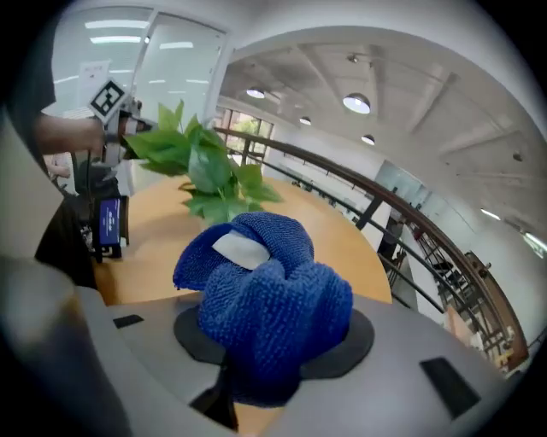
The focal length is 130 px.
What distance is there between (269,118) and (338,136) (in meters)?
3.23

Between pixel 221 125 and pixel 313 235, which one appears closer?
pixel 313 235

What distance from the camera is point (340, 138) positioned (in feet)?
16.36

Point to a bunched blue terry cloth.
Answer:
[265, 299]

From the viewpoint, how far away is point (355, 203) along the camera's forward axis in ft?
19.20

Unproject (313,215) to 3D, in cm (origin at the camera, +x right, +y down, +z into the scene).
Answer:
(18.2, -1.8, 60.3)

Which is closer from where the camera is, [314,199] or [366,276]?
[366,276]

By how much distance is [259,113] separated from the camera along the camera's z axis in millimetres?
4418

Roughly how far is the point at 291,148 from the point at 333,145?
19.088 feet

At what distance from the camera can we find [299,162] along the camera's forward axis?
6891 millimetres

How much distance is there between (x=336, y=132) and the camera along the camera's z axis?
16.363 ft

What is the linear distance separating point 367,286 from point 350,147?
6476mm

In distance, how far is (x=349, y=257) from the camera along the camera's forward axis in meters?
0.42

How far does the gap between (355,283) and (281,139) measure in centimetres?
749.1

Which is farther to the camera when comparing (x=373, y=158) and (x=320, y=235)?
(x=373, y=158)

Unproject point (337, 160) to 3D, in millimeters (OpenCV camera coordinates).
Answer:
(2925, -2807, 5459)

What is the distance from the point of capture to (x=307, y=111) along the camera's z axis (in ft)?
15.46

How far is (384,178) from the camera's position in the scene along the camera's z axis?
175.33 inches
